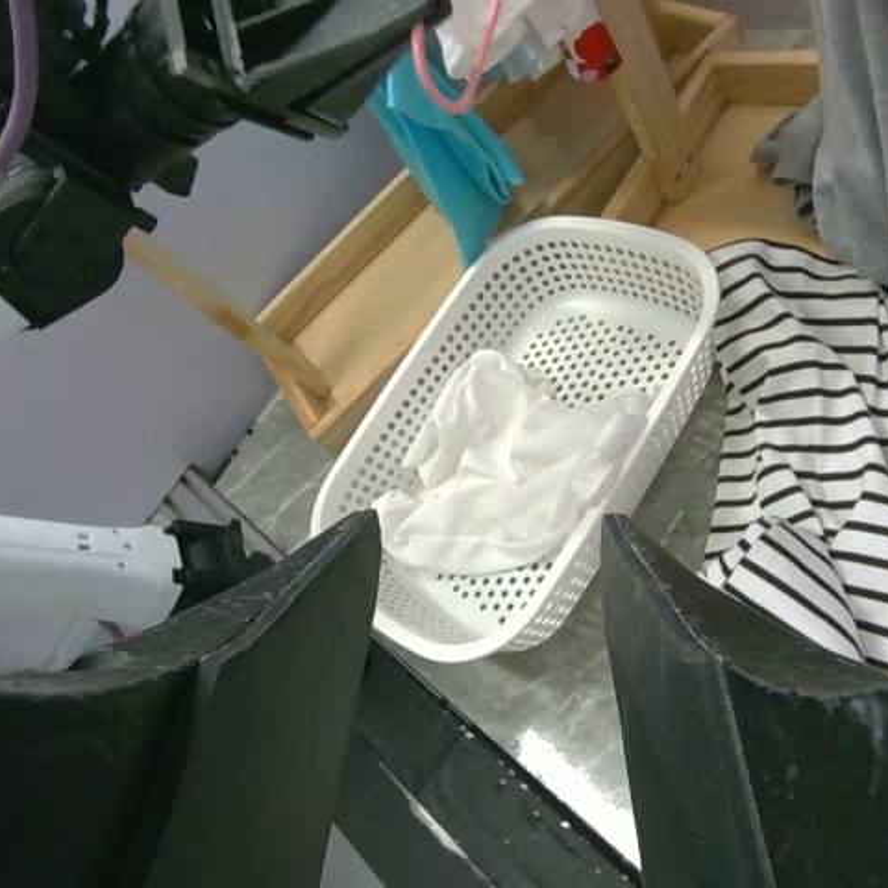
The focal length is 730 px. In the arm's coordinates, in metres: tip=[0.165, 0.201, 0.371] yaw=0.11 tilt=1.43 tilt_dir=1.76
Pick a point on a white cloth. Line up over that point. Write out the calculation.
White cloth: at (511, 463)
Going straight down, the gripper lands at: (806, 750)
Gap right in the picture ≈ -0.174 m
Gap up in the picture ≈ 0.216 m
Picture right, in the arm's axes = (cos(yaw), sin(yaw)) = (cos(0.11), sin(0.11)) = (0.994, 0.110)
Picture up, in the arm's axes = (-sin(yaw), cos(yaw)) = (-0.110, 0.994)
Move = gap right × picture right + gap up × picture up = -0.174 × (0.994, 0.110) + 0.216 × (-0.110, 0.994) = (-0.197, 0.196) m
Goal = tip + move = (0.165, 0.201) + (-0.197, 0.196) = (-0.032, 0.397) m
Length of the move = √((-0.197)² + 0.196²) = 0.278 m
Lined up before the move (within 0.02 m)? 0.278 ≥ 0.02, so no
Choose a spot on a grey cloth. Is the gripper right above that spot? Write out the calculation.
Grey cloth: at (850, 156)
Going straight down, the gripper lands at: (806, 750)
Gap right in the picture ≈ 0.105 m
Gap up in the picture ≈ 0.290 m
Picture right, in the arm's axes = (cos(yaw), sin(yaw)) = (cos(0.11), sin(0.11)) = (0.994, 0.110)
Picture up, in the arm's axes = (-sin(yaw), cos(yaw)) = (-0.110, 0.994)
Move = gap right × picture right + gap up × picture up = 0.105 × (0.994, 0.110) + 0.290 × (-0.110, 0.994) = (0.072, 0.300) m
Goal = tip + move = (0.165, 0.201) + (0.072, 0.300) = (0.237, 0.501) m
Length of the move = √(0.072² + 0.300²) = 0.309 m
Lined up (within 0.02 m)? 0.309 ≥ 0.02, so no
